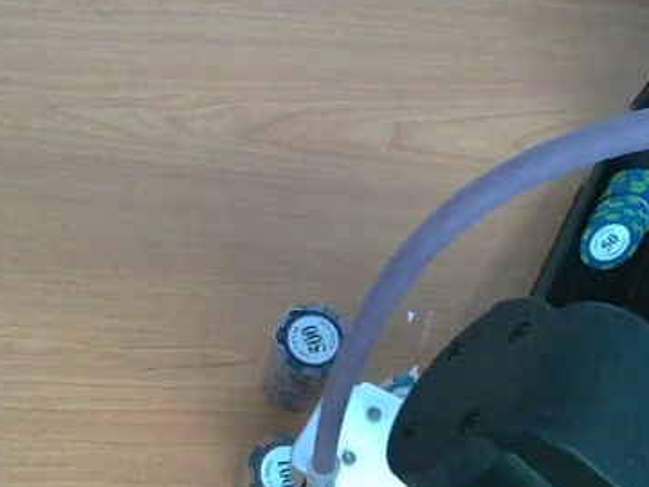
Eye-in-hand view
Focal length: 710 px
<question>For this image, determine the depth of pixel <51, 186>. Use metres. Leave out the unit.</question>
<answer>0.460</answer>
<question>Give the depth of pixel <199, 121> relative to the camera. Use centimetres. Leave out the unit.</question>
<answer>50.4</answer>
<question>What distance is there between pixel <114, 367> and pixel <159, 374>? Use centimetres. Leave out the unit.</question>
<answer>2.7</answer>
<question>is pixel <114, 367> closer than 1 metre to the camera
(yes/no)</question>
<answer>yes</answer>
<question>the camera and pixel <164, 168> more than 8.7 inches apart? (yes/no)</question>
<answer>yes</answer>
